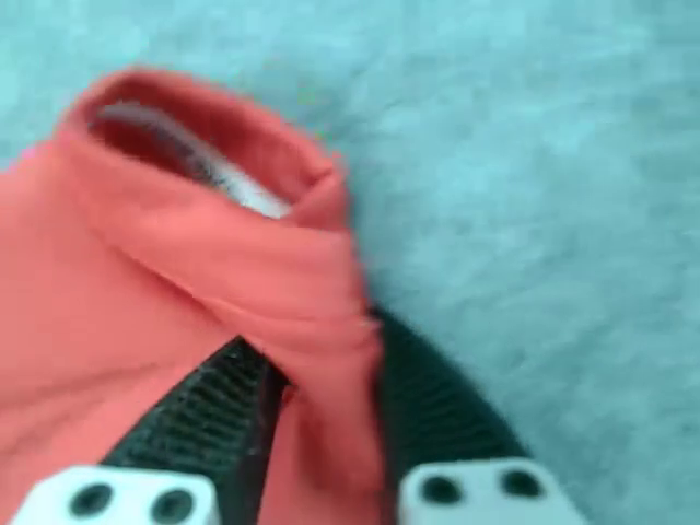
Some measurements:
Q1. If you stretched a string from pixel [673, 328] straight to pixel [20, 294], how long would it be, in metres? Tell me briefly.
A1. My estimate is 0.164 metres.

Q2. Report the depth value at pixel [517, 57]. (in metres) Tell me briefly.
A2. The depth is 0.115 metres.

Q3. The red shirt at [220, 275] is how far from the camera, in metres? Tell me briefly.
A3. The depth is 0.112 metres.

